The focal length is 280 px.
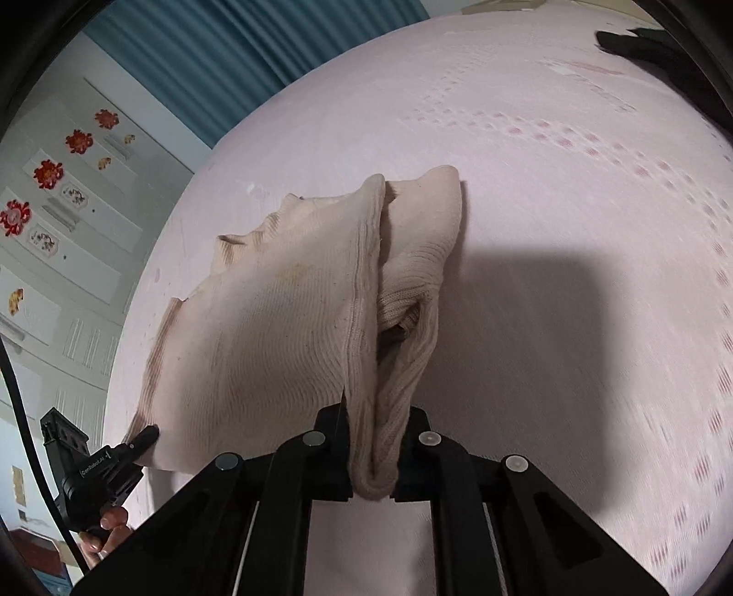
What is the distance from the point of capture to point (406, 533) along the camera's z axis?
0.10 meters

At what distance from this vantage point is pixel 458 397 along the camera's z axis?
0.13 meters

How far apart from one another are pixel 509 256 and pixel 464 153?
0.11m

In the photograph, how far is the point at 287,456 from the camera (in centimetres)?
6.9

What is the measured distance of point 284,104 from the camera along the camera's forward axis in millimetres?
703

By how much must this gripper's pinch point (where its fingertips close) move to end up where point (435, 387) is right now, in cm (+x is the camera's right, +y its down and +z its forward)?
(3.0, 0.1, 0.5)

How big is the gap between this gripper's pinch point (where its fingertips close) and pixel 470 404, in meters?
0.05

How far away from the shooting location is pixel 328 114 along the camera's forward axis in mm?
410

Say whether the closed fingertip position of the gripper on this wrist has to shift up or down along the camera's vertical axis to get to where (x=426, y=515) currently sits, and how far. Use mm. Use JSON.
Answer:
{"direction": "down", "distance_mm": 57}

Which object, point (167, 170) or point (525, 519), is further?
point (167, 170)

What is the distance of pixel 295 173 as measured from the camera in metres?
0.34

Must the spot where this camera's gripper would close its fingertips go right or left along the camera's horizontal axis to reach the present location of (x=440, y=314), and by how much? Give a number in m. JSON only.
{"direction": "right", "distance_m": 0.036}

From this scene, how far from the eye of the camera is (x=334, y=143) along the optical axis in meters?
0.33

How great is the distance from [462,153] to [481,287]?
0.428ft

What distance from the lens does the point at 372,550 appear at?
10.6 cm

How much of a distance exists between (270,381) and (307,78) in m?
1.20

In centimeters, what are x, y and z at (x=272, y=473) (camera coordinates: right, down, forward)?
(-2.6, 4.2, 6.2)

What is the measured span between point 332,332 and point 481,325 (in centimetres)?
8.0

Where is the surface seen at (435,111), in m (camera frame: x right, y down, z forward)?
(0.071, -0.223, 0.253)

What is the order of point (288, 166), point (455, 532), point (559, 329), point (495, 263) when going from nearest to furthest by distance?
point (455, 532) < point (559, 329) < point (495, 263) < point (288, 166)

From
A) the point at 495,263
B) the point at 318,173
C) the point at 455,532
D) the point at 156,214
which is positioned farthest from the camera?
the point at 156,214

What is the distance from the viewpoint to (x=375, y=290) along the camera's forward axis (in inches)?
5.62

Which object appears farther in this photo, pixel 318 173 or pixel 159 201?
pixel 159 201

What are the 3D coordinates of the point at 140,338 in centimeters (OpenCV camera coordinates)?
(-46.1, 5.2, 42.2)

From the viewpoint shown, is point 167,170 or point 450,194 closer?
point 450,194

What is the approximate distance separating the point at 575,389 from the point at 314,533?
0.518ft

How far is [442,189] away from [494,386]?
13.1 cm
